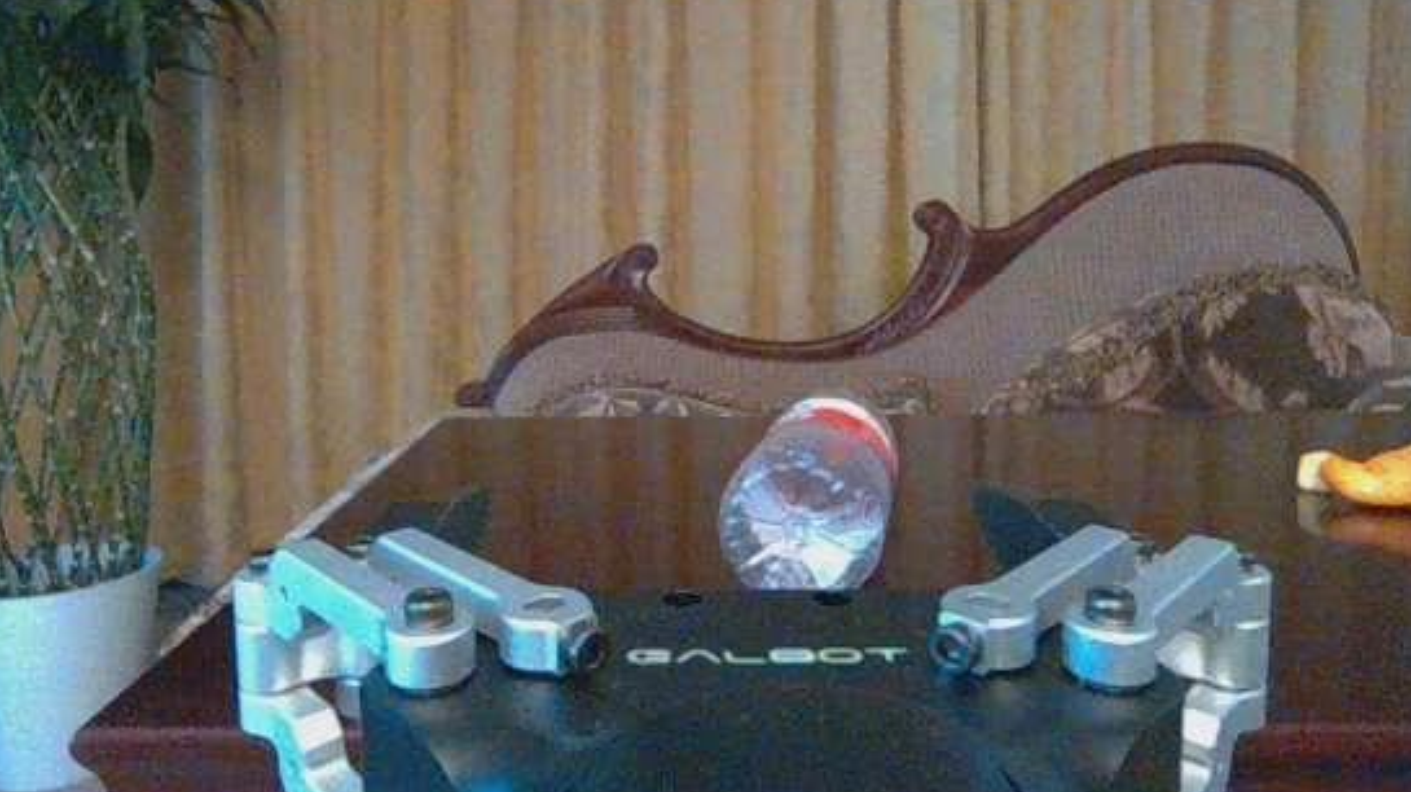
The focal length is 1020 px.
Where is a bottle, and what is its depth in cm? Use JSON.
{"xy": [814, 487], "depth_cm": 38.2}
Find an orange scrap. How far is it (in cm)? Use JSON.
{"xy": [1391, 474], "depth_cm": 51.3}
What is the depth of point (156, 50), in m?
1.865
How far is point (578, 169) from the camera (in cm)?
245.1
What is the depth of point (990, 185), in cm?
248.1
